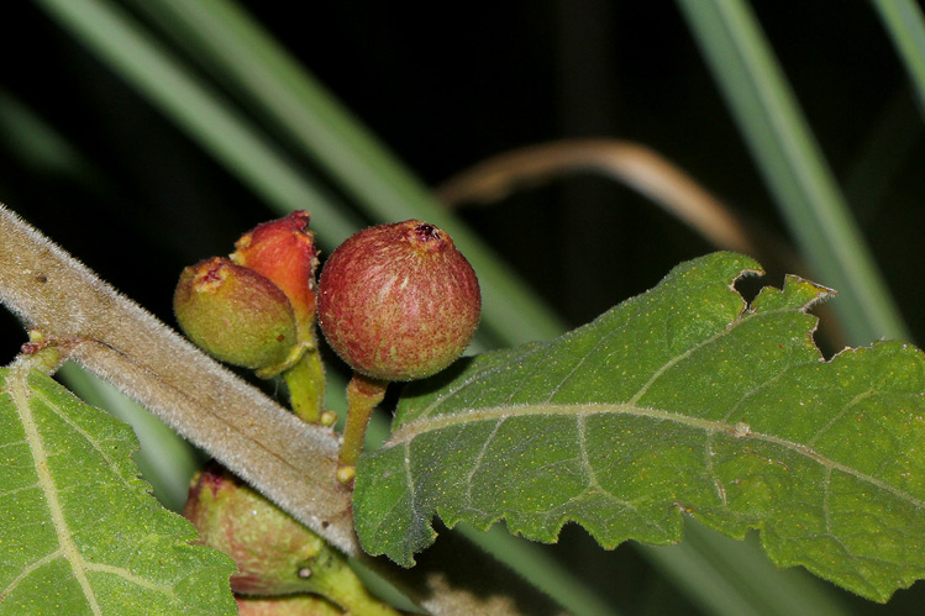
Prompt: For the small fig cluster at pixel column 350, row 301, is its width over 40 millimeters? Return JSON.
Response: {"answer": false}

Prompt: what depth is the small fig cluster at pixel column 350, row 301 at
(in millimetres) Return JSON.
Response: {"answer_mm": 183}

